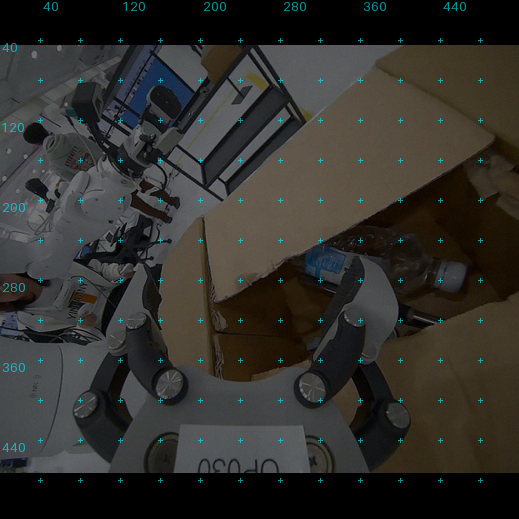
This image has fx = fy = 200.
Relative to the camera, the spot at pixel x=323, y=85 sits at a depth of 1.40m.
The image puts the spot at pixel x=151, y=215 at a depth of 2.48m.
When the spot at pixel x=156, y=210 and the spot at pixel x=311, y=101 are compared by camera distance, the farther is the spot at pixel x=156, y=210.
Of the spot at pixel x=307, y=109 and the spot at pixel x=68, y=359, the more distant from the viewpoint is the spot at pixel x=307, y=109.
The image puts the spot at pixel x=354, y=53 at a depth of 1.26m.
